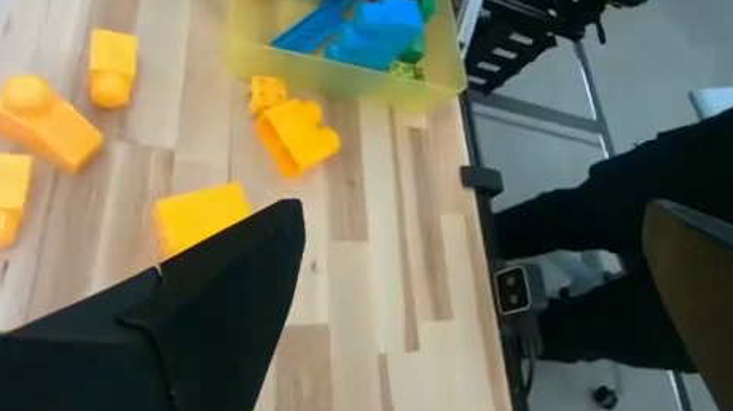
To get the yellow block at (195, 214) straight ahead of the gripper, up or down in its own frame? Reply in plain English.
To aim directly at the yellow block at (195, 214), the end effector must shift, in its own frame, down.

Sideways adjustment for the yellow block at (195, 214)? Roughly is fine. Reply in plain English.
The horizontal offset in the image from the tool tip to the yellow block at (195, 214) is 19 cm left.

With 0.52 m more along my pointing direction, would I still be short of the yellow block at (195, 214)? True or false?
False.

